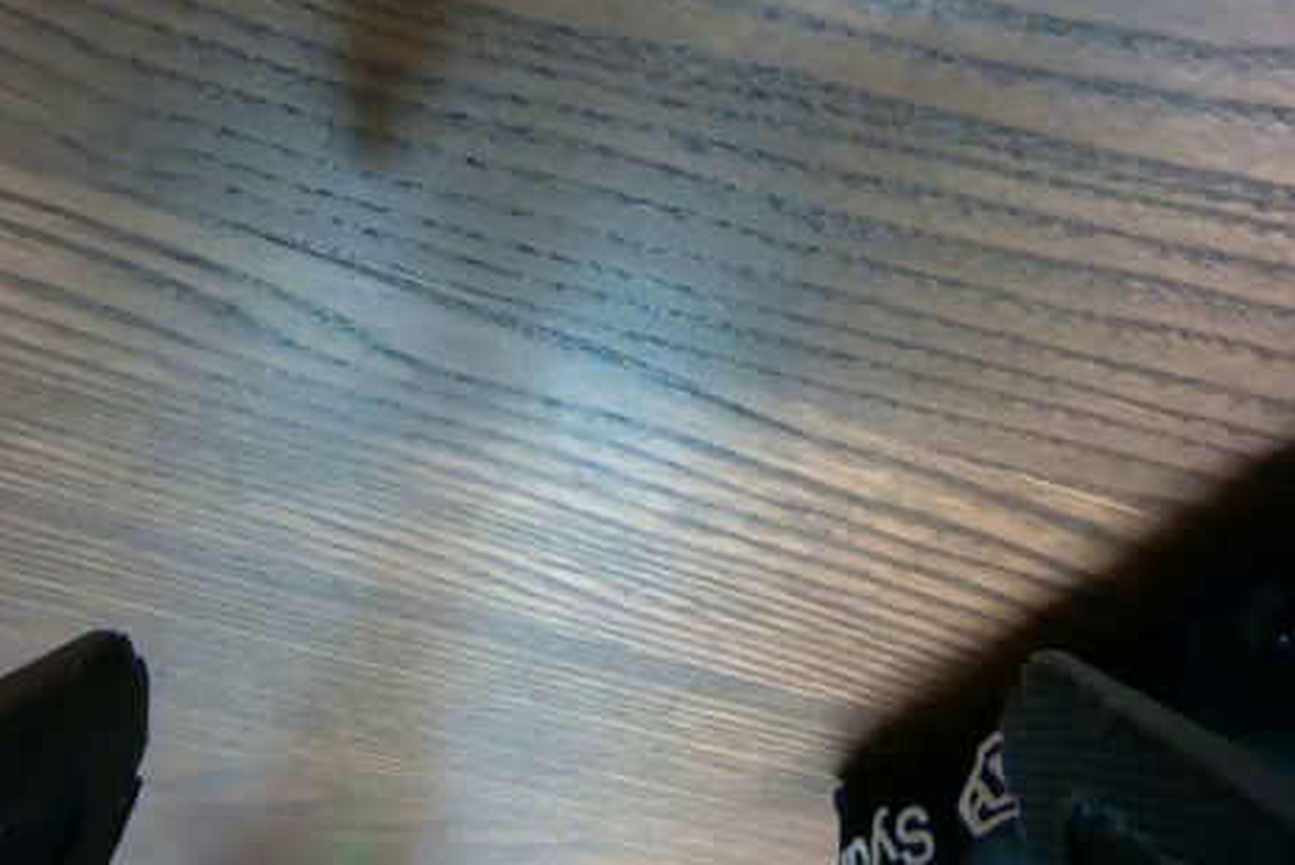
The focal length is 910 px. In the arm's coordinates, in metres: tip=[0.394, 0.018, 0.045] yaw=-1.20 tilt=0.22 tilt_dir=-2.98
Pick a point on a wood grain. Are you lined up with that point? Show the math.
Wood grain: pixel (507, 289)
Going straight down, the gripper lands at: (594, 365)
Offset right in the image ≈ -0.013 m
Offset up in the image ≈ 0.014 m
Image right, in the arm's axes = (cos(yaw), sin(yaw)) = (cos(-1.20), sin(-1.20)) = (0.362, -0.932)
Image up, in the arm's axes = (-sin(yaw), cos(yaw)) = (0.932, 0.362)
Move = offset right * image right + offset up * image up = -0.013 * (0.362, -0.932) + 0.014 * (0.932, 0.362) = (0.008, 0.017) m
Target = tip + move = (0.394, 0.018) + (0.008, 0.017) = (0.402, 0.035) m
Length of the move = sqrt(0.008^2 + 0.017^2) = 0.019 m
Lined up (within 0.02 m)? 0.019 < 0.02, so yes
